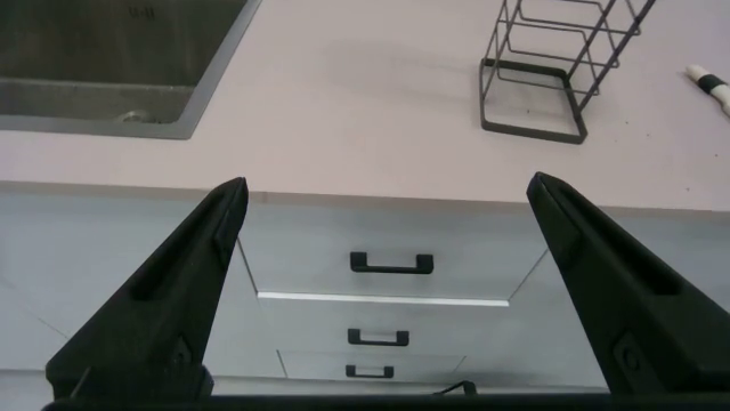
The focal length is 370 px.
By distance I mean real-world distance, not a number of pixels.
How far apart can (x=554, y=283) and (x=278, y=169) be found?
0.392 m

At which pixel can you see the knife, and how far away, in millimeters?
(711, 83), 503 millimeters

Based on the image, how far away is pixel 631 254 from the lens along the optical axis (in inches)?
3.56

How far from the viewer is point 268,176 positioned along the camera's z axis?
359mm

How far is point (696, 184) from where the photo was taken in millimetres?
383

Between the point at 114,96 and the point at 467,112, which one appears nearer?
the point at 467,112

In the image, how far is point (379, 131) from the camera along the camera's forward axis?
1.353 ft

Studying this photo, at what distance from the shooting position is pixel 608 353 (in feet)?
0.293

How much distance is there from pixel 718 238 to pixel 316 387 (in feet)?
2.769

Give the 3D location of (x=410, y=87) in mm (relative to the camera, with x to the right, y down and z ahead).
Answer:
(60, -159, 477)

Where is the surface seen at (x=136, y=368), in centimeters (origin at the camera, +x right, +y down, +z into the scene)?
(-4.0, 2.8, 6.6)

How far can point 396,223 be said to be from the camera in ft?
1.283

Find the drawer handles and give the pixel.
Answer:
[391, 270]

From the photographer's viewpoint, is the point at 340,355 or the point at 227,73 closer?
the point at 227,73

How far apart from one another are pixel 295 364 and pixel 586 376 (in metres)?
0.653

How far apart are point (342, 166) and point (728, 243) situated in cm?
44.5

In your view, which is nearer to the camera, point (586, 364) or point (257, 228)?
point (257, 228)

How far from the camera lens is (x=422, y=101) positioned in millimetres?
456

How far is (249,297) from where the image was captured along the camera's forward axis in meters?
0.537
